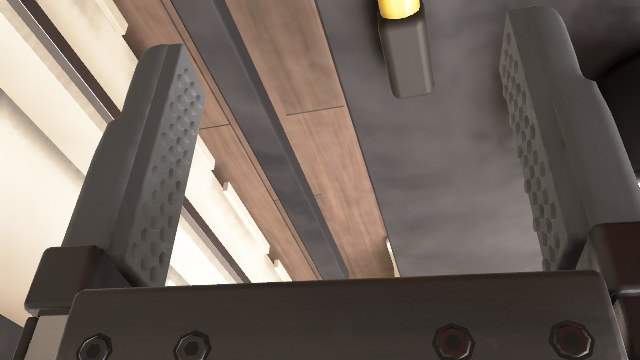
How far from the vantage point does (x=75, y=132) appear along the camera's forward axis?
3.505ft

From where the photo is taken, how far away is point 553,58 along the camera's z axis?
10.4 centimetres

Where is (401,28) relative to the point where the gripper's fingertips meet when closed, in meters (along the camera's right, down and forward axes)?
(0.031, -0.040, 0.127)

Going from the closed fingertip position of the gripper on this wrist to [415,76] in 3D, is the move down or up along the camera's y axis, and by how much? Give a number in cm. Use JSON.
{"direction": "up", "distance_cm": 2.2}

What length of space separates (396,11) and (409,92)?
0.047 metres

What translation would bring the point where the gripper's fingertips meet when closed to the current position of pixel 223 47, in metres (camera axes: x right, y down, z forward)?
(-0.052, -0.036, 0.147)

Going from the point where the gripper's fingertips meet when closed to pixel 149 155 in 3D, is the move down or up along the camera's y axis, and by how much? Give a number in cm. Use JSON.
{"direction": "down", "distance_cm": 2.4}

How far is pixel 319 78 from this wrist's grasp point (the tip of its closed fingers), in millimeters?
1207

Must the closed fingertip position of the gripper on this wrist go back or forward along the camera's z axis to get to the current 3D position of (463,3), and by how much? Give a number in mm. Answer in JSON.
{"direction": "forward", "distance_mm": 140}

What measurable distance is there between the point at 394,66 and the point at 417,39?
0.019 m

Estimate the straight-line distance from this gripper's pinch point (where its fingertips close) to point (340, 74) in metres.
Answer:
0.181

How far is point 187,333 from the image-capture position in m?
0.071

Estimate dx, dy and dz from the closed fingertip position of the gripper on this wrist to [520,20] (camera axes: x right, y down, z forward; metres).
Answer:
(0.035, -0.004, -0.015)

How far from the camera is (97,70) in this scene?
1.080 m

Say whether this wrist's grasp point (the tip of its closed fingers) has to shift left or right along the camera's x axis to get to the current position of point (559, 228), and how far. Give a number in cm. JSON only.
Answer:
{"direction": "right", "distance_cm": 3.2}

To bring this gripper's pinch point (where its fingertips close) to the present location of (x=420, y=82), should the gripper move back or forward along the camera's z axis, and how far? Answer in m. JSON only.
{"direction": "forward", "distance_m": 0.152}

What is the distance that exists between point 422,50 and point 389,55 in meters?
0.015

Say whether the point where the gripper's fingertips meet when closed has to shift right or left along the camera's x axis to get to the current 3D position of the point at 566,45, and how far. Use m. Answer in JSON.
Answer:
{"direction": "right", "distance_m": 0.041}

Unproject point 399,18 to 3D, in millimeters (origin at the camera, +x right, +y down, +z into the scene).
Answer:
(36, -73, 254)

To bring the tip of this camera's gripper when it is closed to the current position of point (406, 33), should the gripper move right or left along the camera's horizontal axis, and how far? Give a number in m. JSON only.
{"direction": "right", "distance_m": 0.034}
